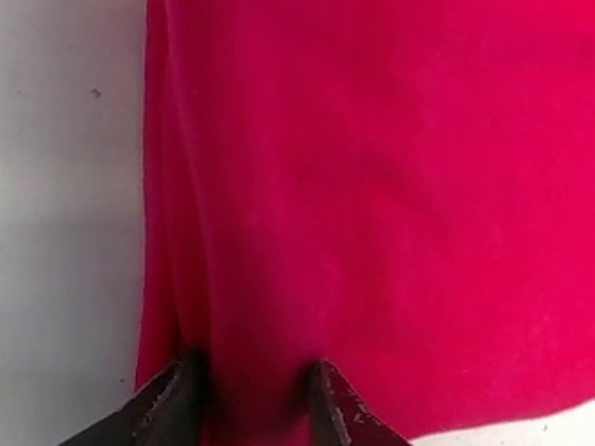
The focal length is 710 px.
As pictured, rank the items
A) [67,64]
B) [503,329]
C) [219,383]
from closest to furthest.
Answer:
[67,64] → [219,383] → [503,329]

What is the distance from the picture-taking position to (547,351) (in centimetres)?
20.8

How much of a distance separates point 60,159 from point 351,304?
0.235 feet

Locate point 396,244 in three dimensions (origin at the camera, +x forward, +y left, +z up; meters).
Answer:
(0.165, -0.023, -0.005)

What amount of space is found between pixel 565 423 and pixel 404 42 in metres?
0.15

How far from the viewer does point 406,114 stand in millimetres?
159

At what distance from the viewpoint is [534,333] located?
20.2 cm

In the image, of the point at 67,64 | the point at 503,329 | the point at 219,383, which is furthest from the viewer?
the point at 503,329

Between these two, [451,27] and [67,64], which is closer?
[67,64]

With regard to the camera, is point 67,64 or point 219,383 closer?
point 67,64

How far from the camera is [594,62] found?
7.27 inches

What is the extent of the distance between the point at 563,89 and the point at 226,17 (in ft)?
0.31

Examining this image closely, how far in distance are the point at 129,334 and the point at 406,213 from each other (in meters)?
0.07

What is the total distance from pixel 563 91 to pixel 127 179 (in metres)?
0.11

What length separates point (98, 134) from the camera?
0.13 m

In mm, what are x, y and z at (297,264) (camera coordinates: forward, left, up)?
(149, 0, -9)

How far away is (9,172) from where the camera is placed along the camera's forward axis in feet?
0.41

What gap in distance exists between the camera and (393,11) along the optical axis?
5.92 inches

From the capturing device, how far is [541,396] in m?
0.21

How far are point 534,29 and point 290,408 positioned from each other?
104 millimetres

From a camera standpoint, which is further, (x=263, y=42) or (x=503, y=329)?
(x=503, y=329)

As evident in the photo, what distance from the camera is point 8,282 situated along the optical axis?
12.8 cm

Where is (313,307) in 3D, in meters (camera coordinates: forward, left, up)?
(0.154, -0.004, -0.019)
